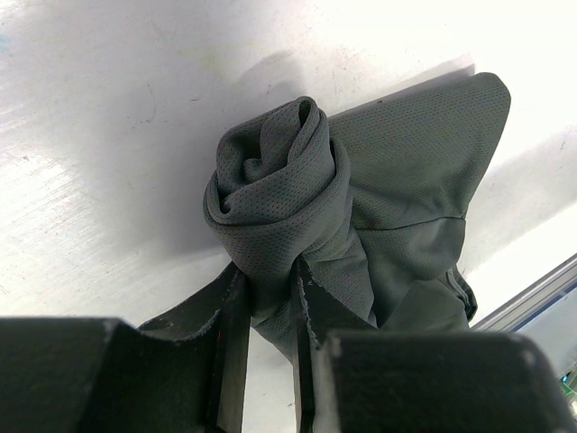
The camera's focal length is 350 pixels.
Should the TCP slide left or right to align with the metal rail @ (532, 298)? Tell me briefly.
The metal rail @ (532, 298) lies to the gripper's right.
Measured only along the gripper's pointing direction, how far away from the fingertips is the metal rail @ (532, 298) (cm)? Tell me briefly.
Along the tool axis, the metal rail @ (532, 298) sits beyond the tool tip by 9.9 cm.
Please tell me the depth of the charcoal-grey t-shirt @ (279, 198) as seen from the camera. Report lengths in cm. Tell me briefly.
The distance from the camera to the charcoal-grey t-shirt @ (279, 198) is 11.5 cm.
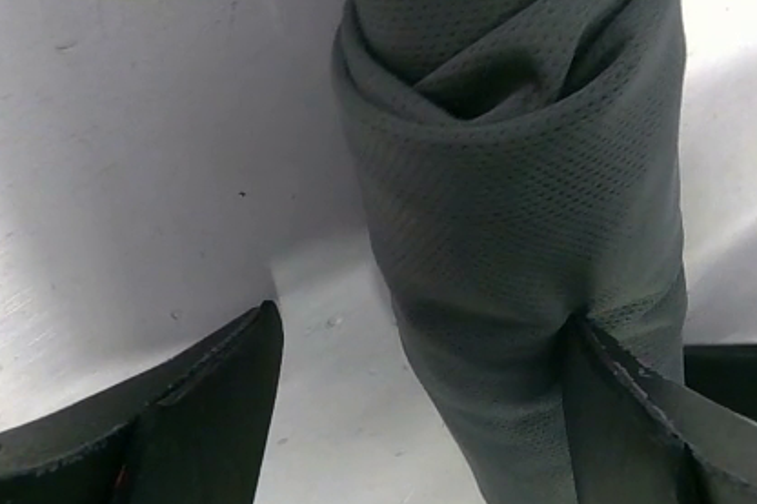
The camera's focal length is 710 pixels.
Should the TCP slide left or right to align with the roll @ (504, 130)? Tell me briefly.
The roll @ (504, 130) lies to the gripper's right.
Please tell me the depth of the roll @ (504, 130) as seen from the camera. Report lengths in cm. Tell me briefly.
The distance from the camera to the roll @ (504, 130) is 11.1 cm.
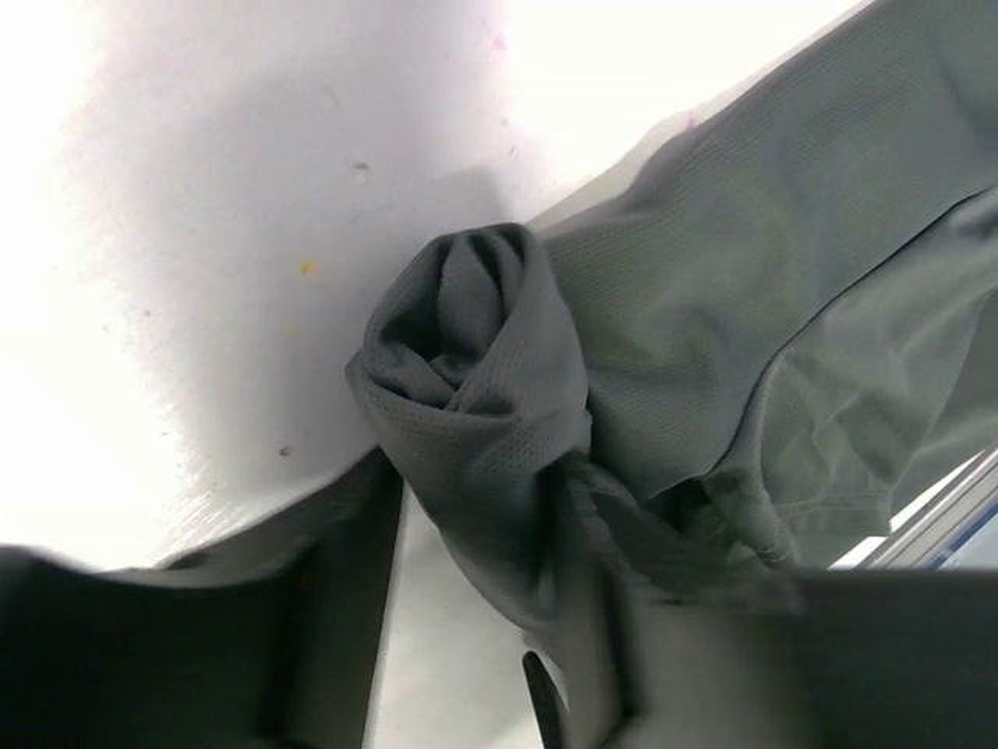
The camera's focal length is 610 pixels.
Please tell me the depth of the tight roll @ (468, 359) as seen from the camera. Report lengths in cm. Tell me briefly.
The distance from the camera to the tight roll @ (468, 359) is 12.0 cm.
